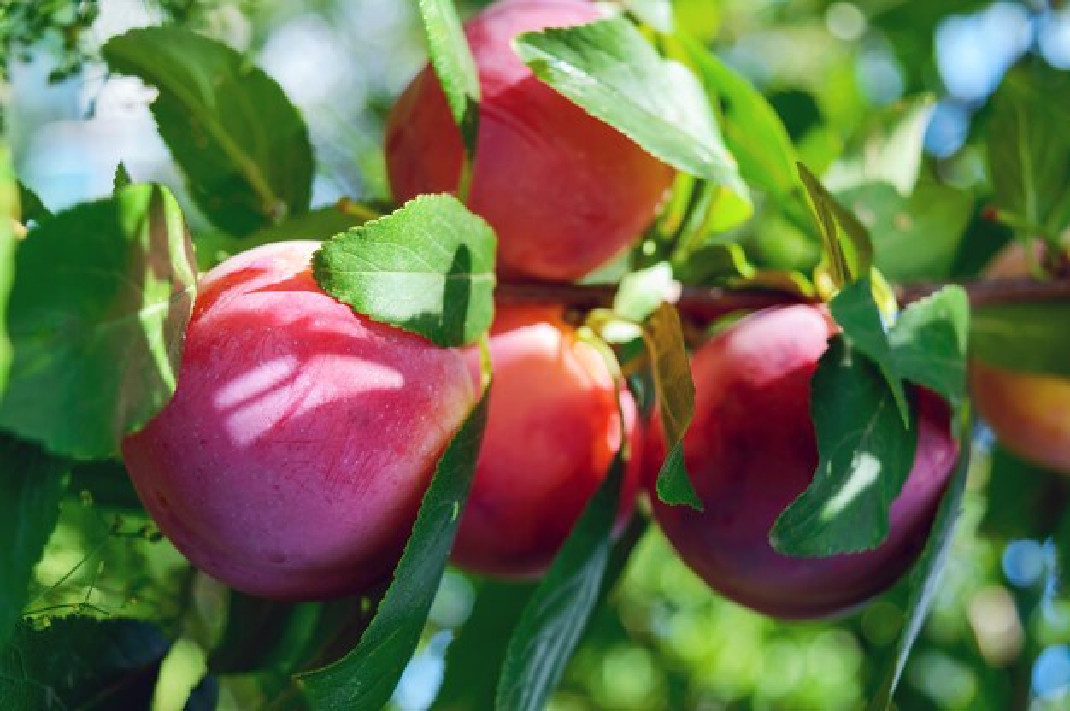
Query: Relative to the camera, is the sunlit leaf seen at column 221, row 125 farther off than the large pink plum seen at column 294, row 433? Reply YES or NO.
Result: YES
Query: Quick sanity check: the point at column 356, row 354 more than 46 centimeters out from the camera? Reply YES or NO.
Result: NO
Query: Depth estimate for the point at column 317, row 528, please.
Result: about 25.8 centimeters
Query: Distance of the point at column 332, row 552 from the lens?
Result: about 26.2 centimeters
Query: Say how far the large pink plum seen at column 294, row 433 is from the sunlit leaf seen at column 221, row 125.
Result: about 7.8 centimeters
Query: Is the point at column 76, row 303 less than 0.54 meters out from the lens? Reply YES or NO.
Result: YES
